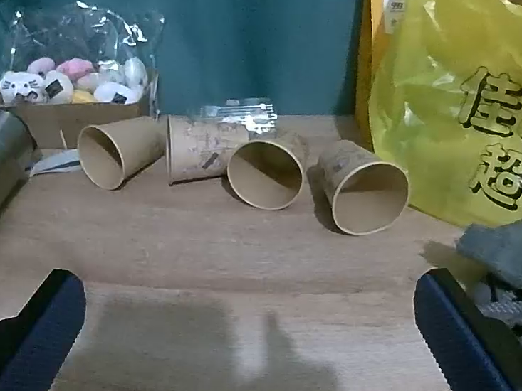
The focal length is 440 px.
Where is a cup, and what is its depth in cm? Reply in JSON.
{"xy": [139, 137], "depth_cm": 46.9}
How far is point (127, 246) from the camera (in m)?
0.375
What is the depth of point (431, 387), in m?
0.233
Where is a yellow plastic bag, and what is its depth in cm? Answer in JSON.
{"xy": [510, 111], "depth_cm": 35.4}
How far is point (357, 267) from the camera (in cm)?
34.2
